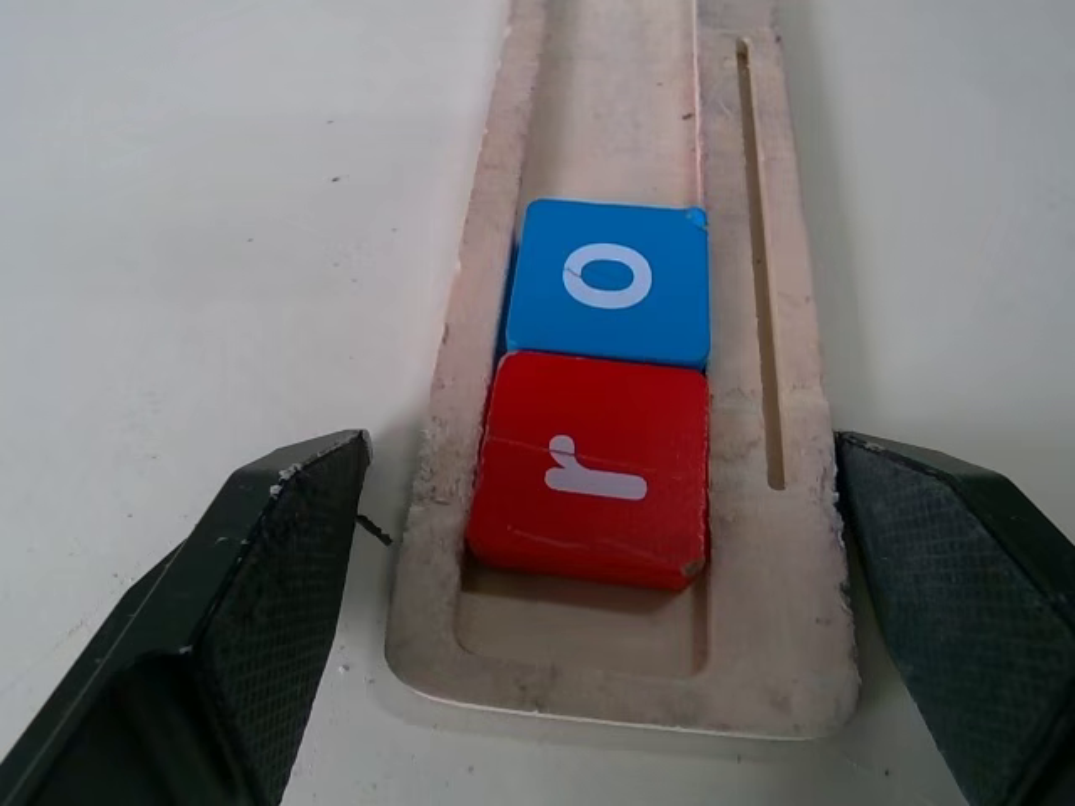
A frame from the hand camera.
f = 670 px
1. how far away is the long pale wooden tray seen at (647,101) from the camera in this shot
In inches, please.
It's 5.4 inches away.
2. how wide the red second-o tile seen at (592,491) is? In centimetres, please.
I'd estimate 3.0 centimetres.
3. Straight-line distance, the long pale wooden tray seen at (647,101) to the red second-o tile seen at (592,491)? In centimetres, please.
About 9.0 centimetres.
